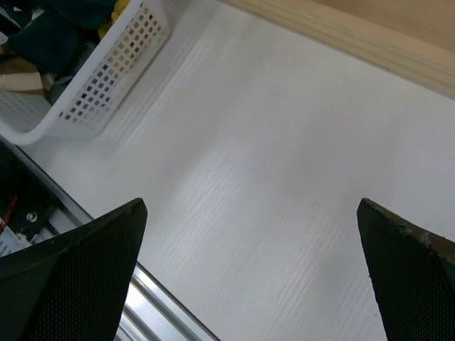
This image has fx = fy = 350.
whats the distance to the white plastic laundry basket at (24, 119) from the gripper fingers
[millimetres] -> 402 millimetres
